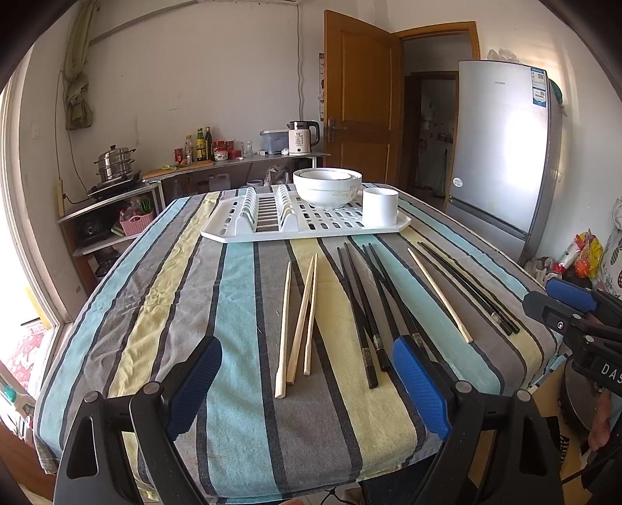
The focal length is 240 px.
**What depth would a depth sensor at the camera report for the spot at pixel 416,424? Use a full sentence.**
The distance from the camera to the spot at pixel 416,424 comes out to 13.8 cm.

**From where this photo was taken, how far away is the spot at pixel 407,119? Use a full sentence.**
The z-distance from the camera to the spot at pixel 407,119 is 263.4 cm.

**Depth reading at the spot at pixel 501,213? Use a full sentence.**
From the lens, the spot at pixel 501,213 is about 78.7 cm away.

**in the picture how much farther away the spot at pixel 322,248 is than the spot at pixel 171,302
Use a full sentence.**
How much farther the spot at pixel 322,248 is than the spot at pixel 171,302 from the camera: 11.1 cm.

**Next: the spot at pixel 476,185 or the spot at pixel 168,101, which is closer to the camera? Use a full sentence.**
In this photo, of the spot at pixel 476,185 and the spot at pixel 168,101, the one closer to the camera is the spot at pixel 476,185.

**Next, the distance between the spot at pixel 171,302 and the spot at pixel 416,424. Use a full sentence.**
The straight-line distance between the spot at pixel 171,302 and the spot at pixel 416,424 is 28.4 cm.

